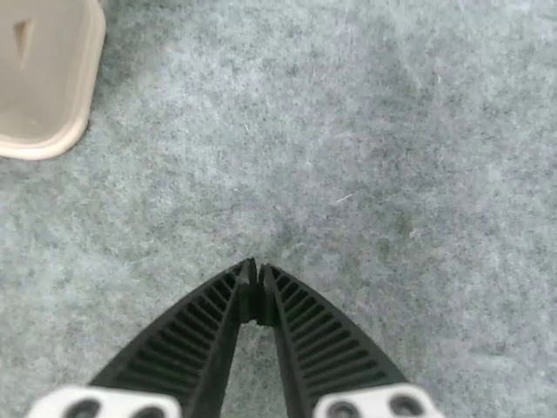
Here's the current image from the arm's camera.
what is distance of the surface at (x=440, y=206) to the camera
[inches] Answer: 6.5 in
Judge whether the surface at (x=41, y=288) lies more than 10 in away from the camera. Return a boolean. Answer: False
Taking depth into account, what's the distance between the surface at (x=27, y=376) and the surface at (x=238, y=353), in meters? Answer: 0.072 m
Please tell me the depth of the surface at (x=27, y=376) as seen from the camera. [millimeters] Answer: 135 mm
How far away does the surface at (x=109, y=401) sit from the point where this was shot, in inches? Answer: 2.8 in
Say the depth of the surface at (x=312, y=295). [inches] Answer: 4.5 in
